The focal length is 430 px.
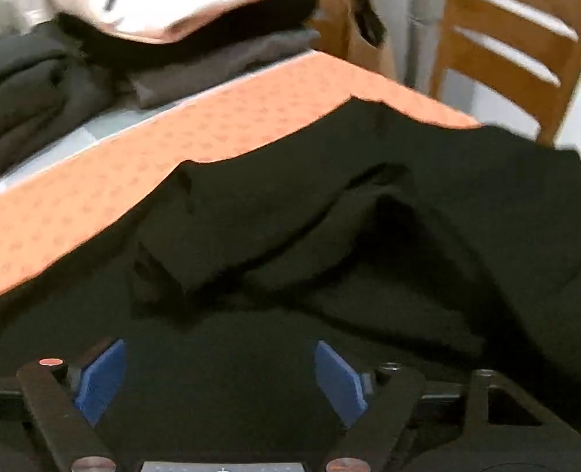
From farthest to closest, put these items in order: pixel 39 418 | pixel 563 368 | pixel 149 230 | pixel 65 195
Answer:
pixel 65 195 > pixel 149 230 > pixel 563 368 > pixel 39 418

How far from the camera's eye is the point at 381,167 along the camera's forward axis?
0.281 metres

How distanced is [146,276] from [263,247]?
73 millimetres

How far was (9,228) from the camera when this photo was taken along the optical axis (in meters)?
0.290

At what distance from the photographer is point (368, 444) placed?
0.069m

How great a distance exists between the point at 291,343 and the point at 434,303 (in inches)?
3.23

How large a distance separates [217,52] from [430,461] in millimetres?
454

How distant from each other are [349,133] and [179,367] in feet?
0.750

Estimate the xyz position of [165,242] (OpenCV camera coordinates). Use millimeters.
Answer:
(-78, 4, 265)

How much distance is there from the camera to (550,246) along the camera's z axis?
26.6 centimetres

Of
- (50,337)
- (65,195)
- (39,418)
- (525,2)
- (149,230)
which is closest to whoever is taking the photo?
(39,418)

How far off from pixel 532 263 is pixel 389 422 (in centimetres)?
22.9

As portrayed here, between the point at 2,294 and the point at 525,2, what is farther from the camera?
the point at 525,2

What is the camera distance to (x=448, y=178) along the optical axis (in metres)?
0.317

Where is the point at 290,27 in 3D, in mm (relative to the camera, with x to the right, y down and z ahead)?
(7, -254, 488)

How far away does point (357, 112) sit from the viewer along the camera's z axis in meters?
0.364

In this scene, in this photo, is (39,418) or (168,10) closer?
(39,418)

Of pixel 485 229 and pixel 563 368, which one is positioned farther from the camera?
pixel 485 229

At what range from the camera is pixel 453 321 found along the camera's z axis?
0.724ft

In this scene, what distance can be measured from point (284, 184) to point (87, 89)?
0.242 metres

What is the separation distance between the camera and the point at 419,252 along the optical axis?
0.234 metres

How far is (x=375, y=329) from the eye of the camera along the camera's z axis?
0.223 m

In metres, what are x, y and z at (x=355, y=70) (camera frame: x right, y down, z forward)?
(0.080, -0.192, 0.477)
